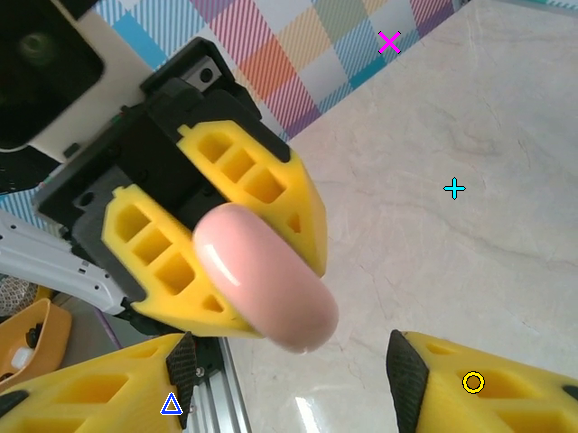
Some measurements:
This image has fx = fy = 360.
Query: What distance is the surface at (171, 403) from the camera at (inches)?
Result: 3.0 inches
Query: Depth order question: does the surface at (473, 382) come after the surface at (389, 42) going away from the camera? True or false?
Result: false
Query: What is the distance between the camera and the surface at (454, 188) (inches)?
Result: 18.8 inches
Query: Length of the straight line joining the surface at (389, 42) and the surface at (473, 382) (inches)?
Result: 31.6 inches
